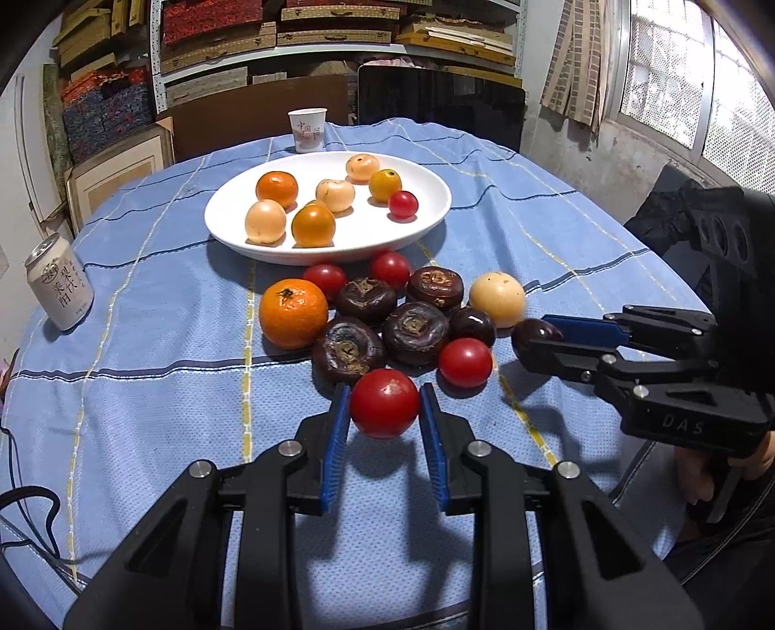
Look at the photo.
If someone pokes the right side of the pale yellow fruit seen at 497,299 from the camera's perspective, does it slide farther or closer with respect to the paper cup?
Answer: Closer
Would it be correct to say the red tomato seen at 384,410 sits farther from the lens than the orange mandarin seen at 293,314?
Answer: No
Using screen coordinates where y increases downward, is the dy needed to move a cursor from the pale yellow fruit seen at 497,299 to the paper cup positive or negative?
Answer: Negative
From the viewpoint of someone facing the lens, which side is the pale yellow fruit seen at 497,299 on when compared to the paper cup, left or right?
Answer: Left
